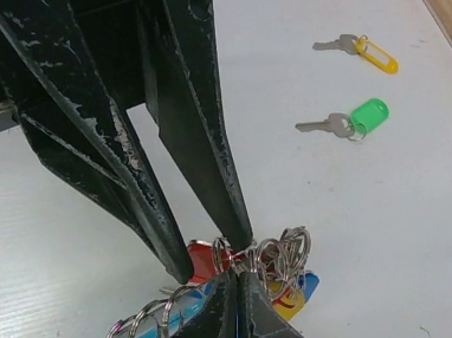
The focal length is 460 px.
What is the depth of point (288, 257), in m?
0.184
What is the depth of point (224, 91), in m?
0.377
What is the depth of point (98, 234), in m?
0.299
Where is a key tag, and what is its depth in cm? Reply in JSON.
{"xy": [367, 49], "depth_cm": 44.0}
